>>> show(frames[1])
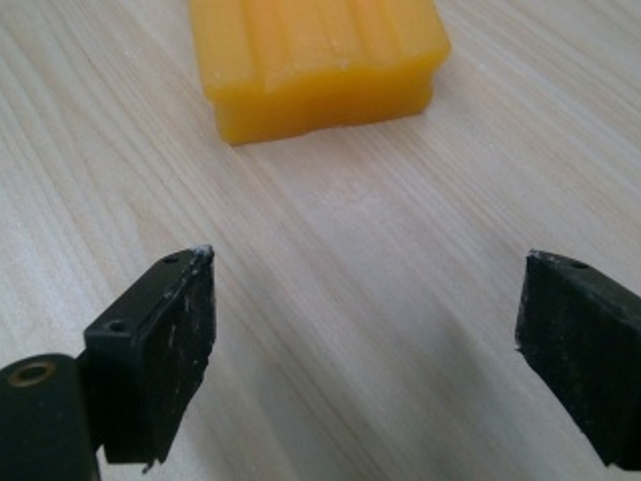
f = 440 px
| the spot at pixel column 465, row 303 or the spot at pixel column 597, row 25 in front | the spot at pixel column 465, row 303 |
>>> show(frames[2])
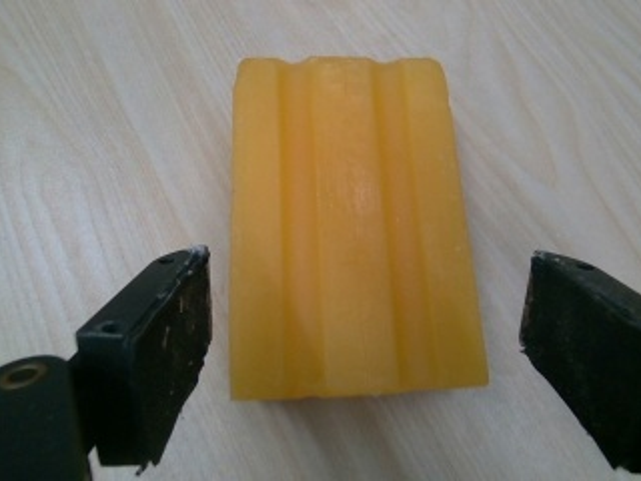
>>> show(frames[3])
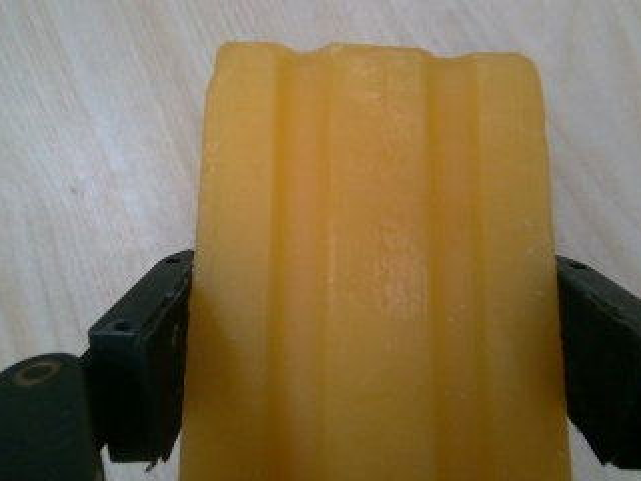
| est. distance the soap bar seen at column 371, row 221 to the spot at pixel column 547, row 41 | 97 millimetres |
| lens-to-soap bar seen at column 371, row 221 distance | 79 millimetres |
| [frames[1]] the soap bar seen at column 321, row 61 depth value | 121 millimetres |
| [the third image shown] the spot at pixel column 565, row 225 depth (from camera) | 123 millimetres |
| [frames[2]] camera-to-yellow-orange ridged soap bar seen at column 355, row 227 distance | 130 millimetres |
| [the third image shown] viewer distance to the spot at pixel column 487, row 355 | 76 millimetres |
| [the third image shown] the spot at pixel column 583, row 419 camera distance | 75 millimetres |
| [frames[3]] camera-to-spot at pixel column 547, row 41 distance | 130 millimetres |
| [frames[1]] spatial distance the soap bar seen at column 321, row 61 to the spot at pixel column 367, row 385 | 90 millimetres |
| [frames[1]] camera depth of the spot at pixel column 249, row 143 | 143 millimetres |
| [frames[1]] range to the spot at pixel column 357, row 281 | 128 millimetres |
